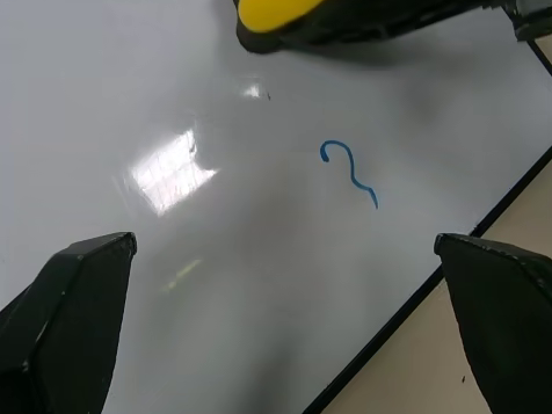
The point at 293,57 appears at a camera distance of 19.0 cm.
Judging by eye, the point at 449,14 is 16.2 cm from the camera.
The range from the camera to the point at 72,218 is 14.4 cm.
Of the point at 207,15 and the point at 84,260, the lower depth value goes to the point at 84,260.
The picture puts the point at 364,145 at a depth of 19.3 cm.
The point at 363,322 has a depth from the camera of 17.4 cm.
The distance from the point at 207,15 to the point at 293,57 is 3.9 cm.
